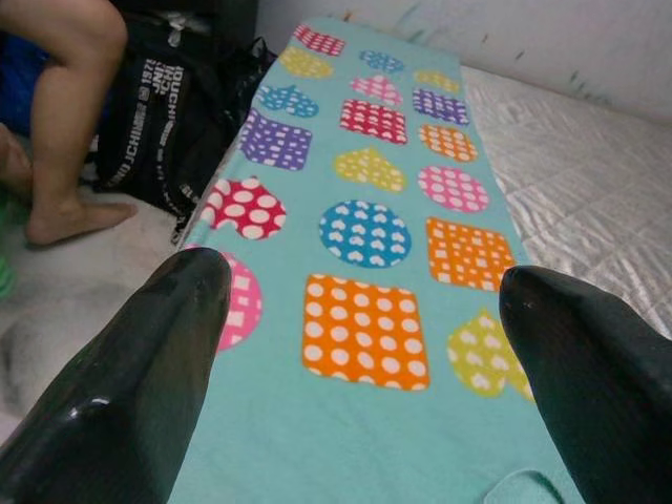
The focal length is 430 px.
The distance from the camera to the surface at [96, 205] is ninety-eight centimetres.
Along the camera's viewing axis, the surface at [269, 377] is forty centimetres out.
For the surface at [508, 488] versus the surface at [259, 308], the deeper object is the surface at [259, 308].
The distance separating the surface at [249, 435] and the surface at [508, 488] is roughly twenty-three centimetres.
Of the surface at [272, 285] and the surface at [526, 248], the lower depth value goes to the surface at [272, 285].
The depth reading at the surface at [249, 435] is thirty-six centimetres.
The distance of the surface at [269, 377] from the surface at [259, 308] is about eight centimetres.
